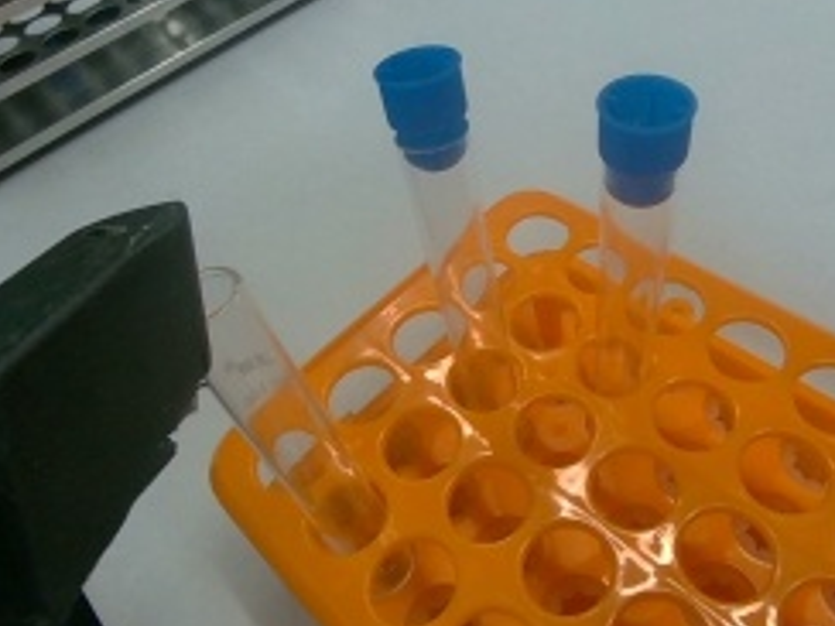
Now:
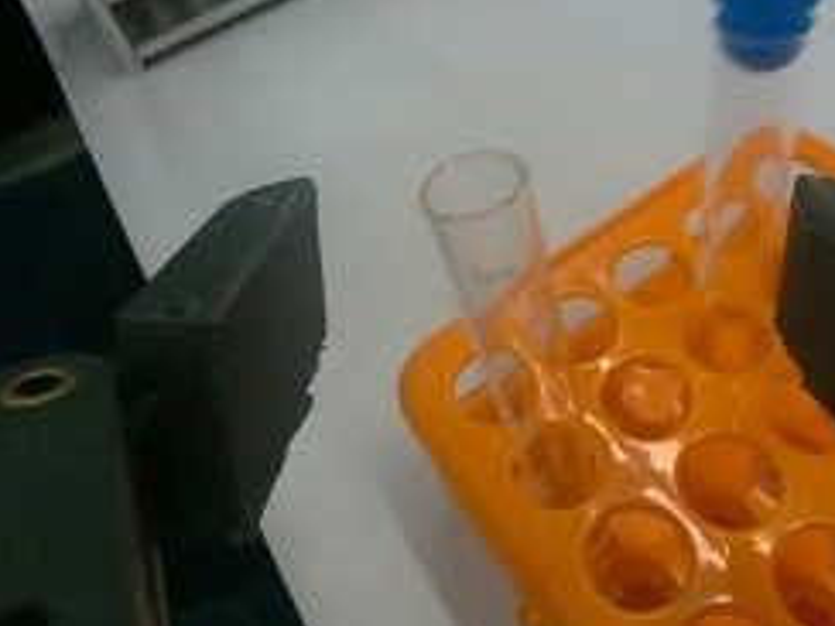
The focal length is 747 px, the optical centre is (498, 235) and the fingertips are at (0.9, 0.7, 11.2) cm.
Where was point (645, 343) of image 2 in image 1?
[420, 397]
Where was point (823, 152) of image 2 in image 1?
[556, 204]
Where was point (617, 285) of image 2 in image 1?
[403, 349]
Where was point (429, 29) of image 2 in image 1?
[248, 130]
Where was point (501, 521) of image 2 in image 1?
[301, 577]
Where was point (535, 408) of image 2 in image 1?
[322, 474]
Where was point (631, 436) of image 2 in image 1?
[411, 479]
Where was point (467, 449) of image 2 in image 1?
[271, 521]
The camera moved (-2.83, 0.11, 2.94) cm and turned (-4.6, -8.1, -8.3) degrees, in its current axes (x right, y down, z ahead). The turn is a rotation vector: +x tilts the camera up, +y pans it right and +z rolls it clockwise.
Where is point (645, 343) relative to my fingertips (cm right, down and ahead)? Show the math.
Match in image 1: (420, 397)
Lens distortion: small
Without the rotation = (420, 397) rotated by (4.6, 8.1, 8.3) degrees = (508, 329)
Shift in x = 508 − 645 = -137 px
Pixels from centre = 508 − 498 = 10 px
Depth = (focal length × move right − pixels from centre × move ahead) / shift = (747 × (-2.83) − 10 × 2.94) / (-137) = (-2114.01 − 29.4) / (-137) = -2143.41 / (-137) = 15.6 cm
Right of the camera = (x − centre x) × depth / focal length = (645 − 498) × 15.6 / 747 = 3.1 cm
Down from the camera = (y − centre y) × depth / focal length = (343 − 235) × 15.6 / 747 = 2.3 cm
From the fingertips = (right, down, depth) − fingertips = (3.1, 2.3, 15.6) − (0.9, 0.7, 11.2) = (2.2, 1.6, 4.4) cm
Would closing now pinch that exact spot? no
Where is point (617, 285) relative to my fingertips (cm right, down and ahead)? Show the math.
Match in image 1: (403, 349)
Lens distortion: small
Without the rotation = (403, 349) rotated by (4.6, 8.1, 8.3) degrees = (498, 281)
Shift in x = 498 − 617 = -119 px
Pixels from centre = 498 − 498 = 0 px
Depth = (focal length × move right − pixels from centre × move ahead) / shift = (747 × (-2.83) − 0 × 2.94) / (-119) = (-2114.01 − 0) / (-119) = -2114.01 / (-119) = 17.8 cm
Right of the camera = (x − centre x) × depth / focal length = (617 − 498) × 17.8 / 747 = 2.8 cm
Down from the camera = (y − centre y) × depth / focal length = (285 − 235) × 17.8 / 747 = 1.2 cm
From the fingertips = (right, down, depth) − fingertips = (2.8, 1.2, 17.8) − (0.9, 0.7, 11.2) = (1.9, 0.5, 6.6) cm
Would closing now pinch that exact spot? no
